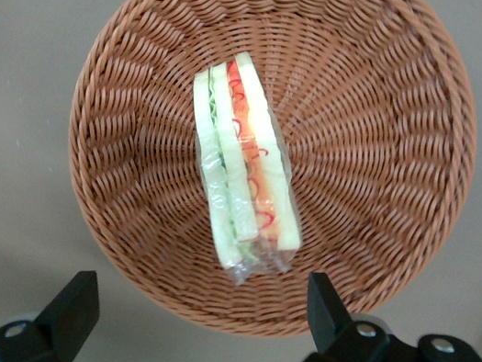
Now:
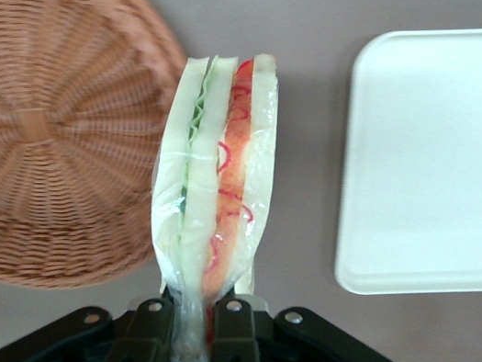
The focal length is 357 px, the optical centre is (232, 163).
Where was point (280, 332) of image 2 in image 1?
on the gripper
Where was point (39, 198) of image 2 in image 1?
hidden
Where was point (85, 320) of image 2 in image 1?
on the gripper
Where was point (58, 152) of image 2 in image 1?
hidden
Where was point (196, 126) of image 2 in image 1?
moved
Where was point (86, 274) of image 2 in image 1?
[253, 322]
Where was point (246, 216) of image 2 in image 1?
moved
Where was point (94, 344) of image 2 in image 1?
on the gripper
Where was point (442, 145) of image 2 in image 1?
out of view
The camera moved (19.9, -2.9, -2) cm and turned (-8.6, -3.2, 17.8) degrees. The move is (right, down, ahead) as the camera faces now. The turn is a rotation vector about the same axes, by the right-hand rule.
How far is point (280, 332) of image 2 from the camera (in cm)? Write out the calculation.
Same point in image 1: it moves with the camera, so can't triangulate
Estimated depth: about 10.6 cm
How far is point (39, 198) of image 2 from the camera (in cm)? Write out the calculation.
Same point in image 1: hidden, so can't triangulate
Estimated depth: about 33.6 cm
